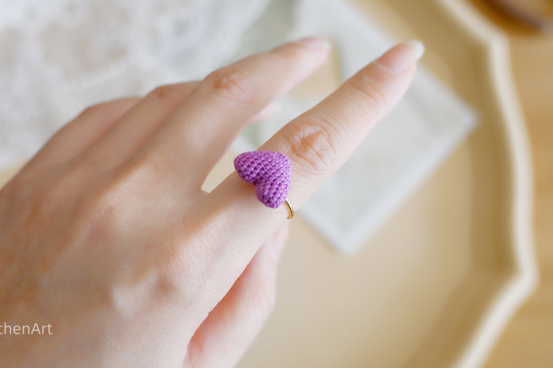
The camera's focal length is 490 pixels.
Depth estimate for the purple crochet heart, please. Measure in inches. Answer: 5.3
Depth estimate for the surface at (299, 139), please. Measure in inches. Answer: 6.0
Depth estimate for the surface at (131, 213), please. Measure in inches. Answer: 5.8
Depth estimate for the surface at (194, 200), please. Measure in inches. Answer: 5.8
